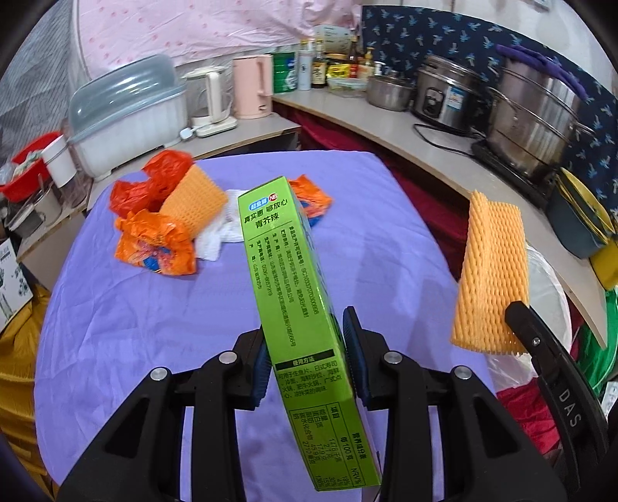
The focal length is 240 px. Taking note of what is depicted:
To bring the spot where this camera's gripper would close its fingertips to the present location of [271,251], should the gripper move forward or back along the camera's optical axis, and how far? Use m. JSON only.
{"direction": "back", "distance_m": 0.029}

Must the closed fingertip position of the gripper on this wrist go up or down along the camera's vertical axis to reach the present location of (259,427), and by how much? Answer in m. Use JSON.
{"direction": "down", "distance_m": 0.135}

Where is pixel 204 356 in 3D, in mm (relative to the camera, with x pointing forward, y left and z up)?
(217, 112, -113)

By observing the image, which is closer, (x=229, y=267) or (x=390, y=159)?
(x=229, y=267)

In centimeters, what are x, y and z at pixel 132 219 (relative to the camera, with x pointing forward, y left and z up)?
(27.2, 25.7, 4.4)

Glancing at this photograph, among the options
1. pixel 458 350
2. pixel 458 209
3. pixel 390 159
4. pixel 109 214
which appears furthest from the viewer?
pixel 390 159

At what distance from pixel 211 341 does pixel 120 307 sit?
0.15m

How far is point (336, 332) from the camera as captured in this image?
93 millimetres

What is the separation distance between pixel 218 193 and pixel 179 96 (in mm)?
517

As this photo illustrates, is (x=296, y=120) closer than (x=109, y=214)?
No

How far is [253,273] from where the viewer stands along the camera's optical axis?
3.96 inches

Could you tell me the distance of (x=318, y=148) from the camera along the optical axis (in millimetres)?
745

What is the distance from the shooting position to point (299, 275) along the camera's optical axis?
0.09 m

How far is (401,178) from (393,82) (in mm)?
410

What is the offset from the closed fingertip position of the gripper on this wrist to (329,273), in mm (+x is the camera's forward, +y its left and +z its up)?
(172, -25, 6)

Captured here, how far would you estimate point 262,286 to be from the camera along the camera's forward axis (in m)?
0.10

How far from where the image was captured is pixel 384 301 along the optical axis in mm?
281

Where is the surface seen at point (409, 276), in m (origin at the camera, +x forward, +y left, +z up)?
(0.307, -0.138, -0.036)

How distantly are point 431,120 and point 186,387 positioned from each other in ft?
2.93

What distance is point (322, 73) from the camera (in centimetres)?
84.1

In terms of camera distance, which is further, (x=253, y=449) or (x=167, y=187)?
(x=167, y=187)

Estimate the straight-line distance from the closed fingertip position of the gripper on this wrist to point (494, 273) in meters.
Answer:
0.14

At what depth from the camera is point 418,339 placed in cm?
24.8

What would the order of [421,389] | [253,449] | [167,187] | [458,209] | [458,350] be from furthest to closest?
[458,209], [167,187], [458,350], [253,449], [421,389]

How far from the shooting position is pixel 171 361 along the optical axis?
207mm

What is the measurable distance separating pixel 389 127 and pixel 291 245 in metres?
0.65

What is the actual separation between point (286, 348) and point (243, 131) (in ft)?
2.44
